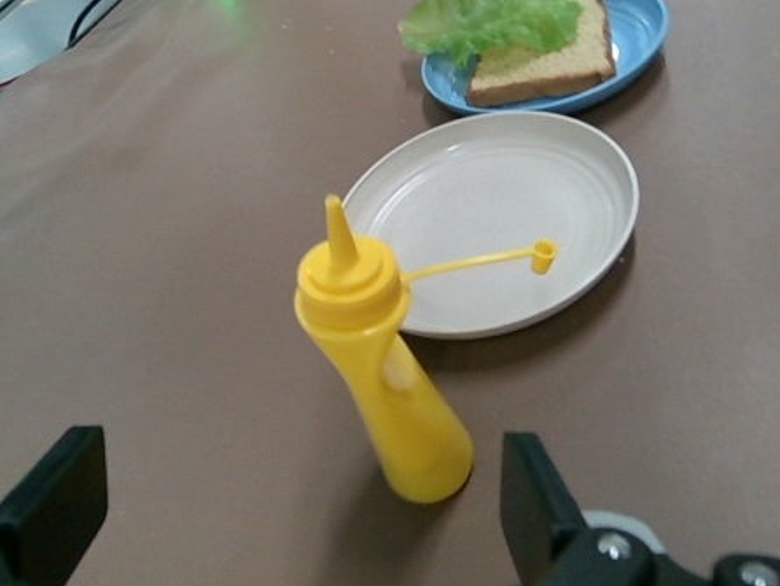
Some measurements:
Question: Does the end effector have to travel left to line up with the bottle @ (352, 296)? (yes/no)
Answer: no

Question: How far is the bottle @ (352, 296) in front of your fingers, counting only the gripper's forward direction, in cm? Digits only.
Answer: 7.8

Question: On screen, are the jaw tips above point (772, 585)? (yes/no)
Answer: yes

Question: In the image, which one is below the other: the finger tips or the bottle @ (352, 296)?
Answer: the finger tips

